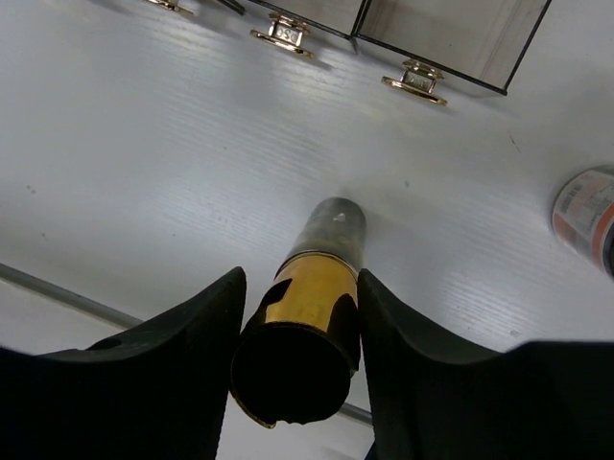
Query: How far back from pixel x=259, y=310 is pixel x=350, y=184 along the optical axis? [centimetres] Return JSON.
Result: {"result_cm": 13.8}
Query: How far back from pixel x=502, y=110 is pixel x=118, y=256 along the optical axis? [centimetres] Return JSON.
Result: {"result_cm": 8.1}
Query: How far back from pixel x=561, y=310 is pixel x=6, y=301 along the optical axis? [centimetres] Return JSON.
Result: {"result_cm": 7.9}
Query: what is distance of pixel x=207, y=183 to the camera
[centimetres] Return JSON.
Result: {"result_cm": 28.7}
Query: What distance is there between pixel x=259, y=310 and pixel x=6, y=301? [centimetres] Return JSON.
Result: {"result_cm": 35.1}
